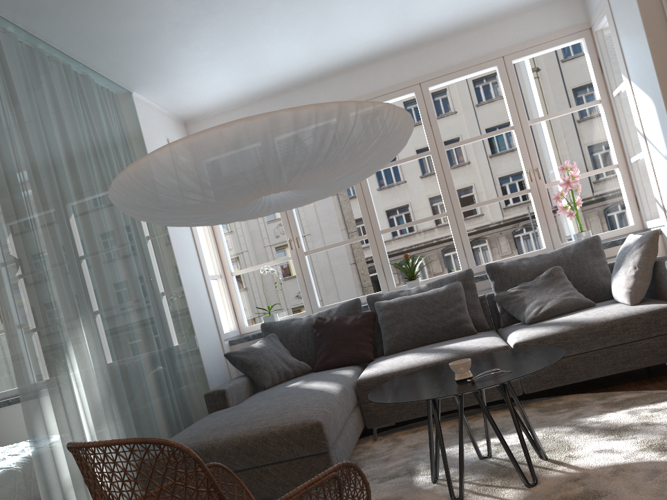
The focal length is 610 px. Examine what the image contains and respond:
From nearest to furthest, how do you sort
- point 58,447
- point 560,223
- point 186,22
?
point 58,447 < point 186,22 < point 560,223

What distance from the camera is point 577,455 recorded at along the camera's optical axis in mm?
2546

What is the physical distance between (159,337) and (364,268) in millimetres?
57395

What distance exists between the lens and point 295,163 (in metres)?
2.47

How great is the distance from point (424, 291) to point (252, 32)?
2166 millimetres

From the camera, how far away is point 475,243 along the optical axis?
57.8 m

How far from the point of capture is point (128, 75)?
4.34 metres

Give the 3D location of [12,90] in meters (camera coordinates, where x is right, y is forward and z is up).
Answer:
(-1.63, 3.17, 0.81)

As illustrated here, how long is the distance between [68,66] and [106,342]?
1.73 m

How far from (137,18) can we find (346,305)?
2.38 m

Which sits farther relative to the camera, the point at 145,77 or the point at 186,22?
the point at 145,77

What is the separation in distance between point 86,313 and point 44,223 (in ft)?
1.67

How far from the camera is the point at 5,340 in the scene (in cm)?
257

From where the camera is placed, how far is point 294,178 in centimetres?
261

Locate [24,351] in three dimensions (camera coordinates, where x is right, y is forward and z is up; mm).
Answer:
(-1364, 2661, -446)

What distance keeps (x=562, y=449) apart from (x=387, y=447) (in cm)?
109

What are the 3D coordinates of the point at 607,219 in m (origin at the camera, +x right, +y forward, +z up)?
(22.35, 50.47, 2.48)

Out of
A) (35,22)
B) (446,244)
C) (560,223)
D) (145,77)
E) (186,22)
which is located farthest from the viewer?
(446,244)

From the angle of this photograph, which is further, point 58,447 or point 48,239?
point 48,239

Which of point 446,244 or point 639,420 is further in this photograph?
point 446,244

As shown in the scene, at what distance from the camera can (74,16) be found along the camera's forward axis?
136 inches

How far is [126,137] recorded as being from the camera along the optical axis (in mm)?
4321

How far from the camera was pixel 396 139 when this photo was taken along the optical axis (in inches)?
109
